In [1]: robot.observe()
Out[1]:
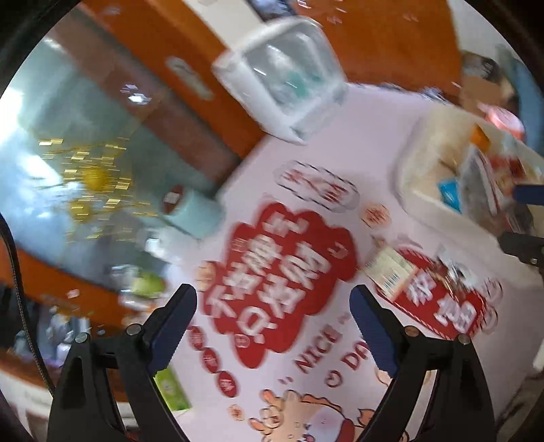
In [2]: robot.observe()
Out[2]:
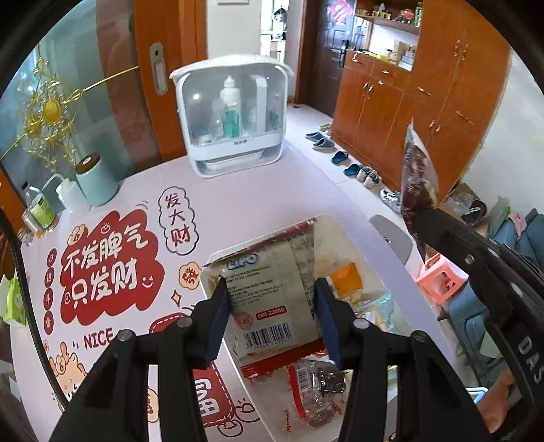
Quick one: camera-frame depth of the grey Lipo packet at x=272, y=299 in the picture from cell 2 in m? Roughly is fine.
0.11

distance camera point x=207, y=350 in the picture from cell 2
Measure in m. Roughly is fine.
0.07

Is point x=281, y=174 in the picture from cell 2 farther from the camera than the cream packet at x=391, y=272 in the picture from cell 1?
yep

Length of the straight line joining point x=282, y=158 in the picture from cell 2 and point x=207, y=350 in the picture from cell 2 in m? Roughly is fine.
0.57

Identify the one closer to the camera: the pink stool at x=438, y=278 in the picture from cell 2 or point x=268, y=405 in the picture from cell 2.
point x=268, y=405 in the picture from cell 2

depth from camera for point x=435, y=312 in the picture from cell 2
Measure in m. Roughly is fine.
0.97

